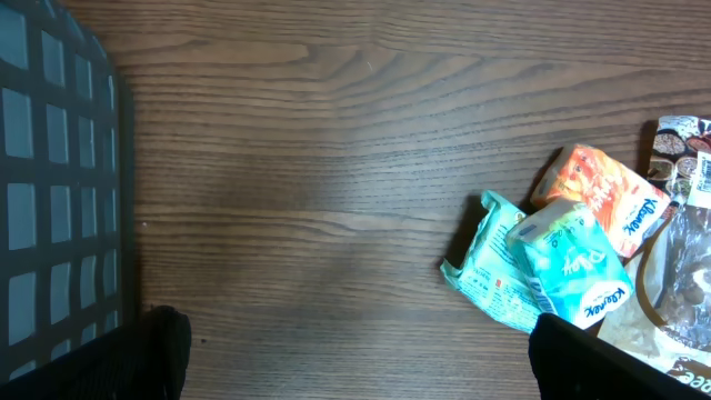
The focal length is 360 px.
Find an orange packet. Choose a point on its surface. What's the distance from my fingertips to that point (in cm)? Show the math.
Where the fingertips would meet: pixel (353, 328), depth ~ 9.5 cm
Orange packet: pixel (589, 178), depth ~ 25.1 cm
Forward = object depth - fingertip depth = 25.1 - 9.5 = 15.6 cm
Right of the fingertips ~ 16.4 cm
Down from the fingertips ~ -5.0 cm
Total distance = sqrt(forward**2 + right**2 + down**2) = sqrt(15.6**2 + 16.4**2 + (-5.0)**2) = 23.2 cm
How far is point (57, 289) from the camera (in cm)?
16.0
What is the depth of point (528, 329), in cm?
25.0
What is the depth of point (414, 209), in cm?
27.1
